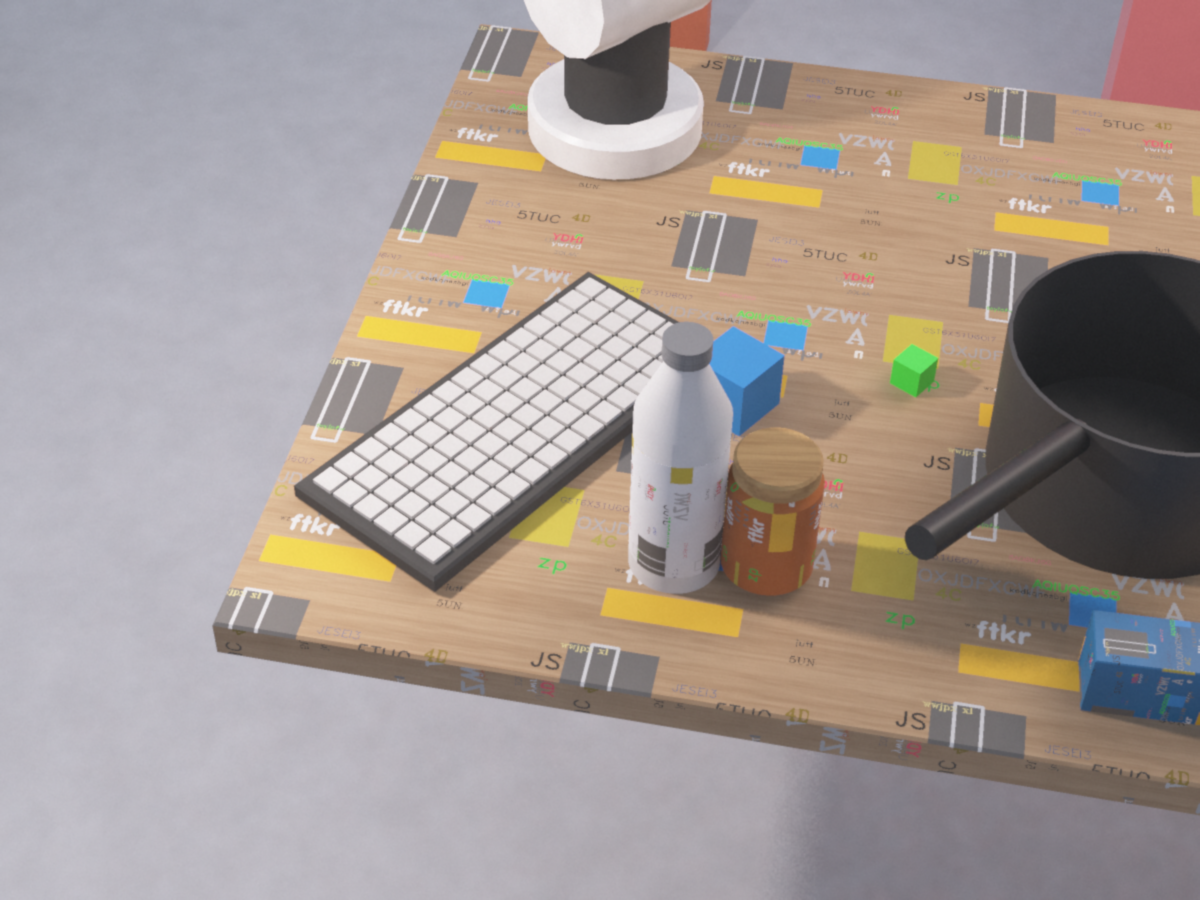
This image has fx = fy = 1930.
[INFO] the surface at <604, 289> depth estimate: 4.7 ft
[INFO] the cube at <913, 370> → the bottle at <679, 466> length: 0.9 ft
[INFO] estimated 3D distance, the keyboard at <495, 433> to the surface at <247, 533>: 2.9 ft
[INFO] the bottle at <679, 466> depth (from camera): 3.8 ft
